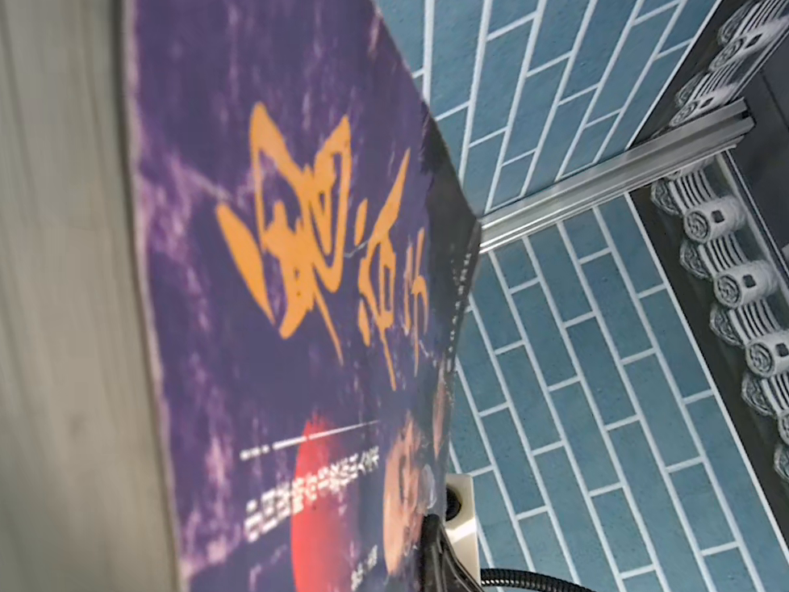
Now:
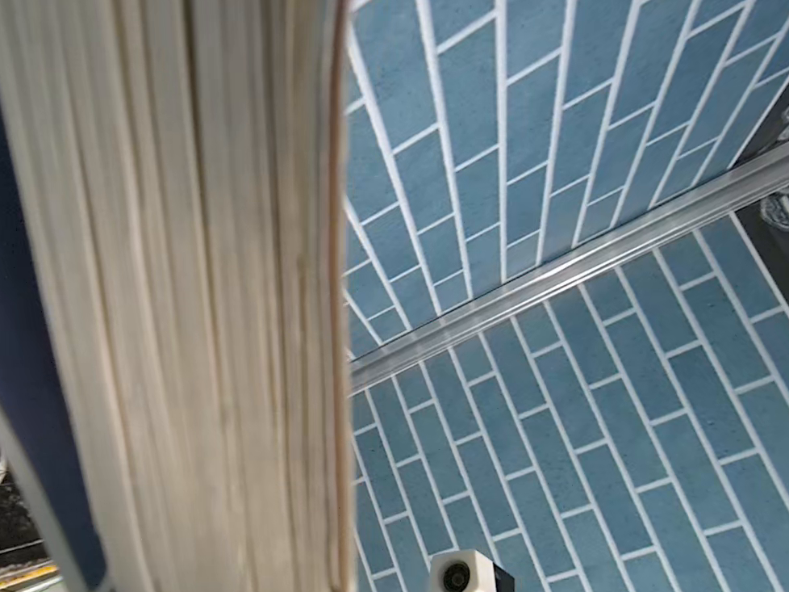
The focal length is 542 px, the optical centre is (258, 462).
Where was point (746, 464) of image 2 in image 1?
[628, 431]
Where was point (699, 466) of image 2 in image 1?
[587, 431]
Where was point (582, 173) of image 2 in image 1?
[500, 124]
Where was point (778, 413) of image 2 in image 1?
[657, 383]
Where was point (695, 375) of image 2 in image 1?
[588, 345]
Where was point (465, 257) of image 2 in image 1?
hidden
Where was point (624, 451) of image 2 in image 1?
[523, 415]
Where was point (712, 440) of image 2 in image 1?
[600, 407]
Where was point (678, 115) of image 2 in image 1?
[589, 73]
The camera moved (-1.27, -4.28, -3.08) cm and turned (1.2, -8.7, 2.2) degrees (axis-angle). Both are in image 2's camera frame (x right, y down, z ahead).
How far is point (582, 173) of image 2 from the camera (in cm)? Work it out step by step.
In image 1: (500, 124)
Lens distortion: small, but non-square pixels can throw off triangulation
Depth ≈ 51.1 cm
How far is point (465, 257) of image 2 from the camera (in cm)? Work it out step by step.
In image 1: hidden, so can't triangulate
Depth ≈ 59.4 cm
